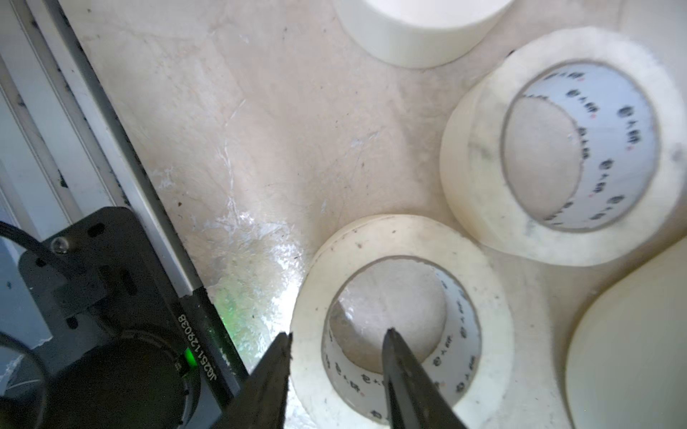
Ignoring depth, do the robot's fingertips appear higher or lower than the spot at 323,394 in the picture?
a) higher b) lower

a)

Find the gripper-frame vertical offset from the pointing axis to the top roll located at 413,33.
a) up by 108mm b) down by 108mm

a)

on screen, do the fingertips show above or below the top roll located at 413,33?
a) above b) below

b)

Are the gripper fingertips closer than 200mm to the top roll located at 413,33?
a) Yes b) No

a)

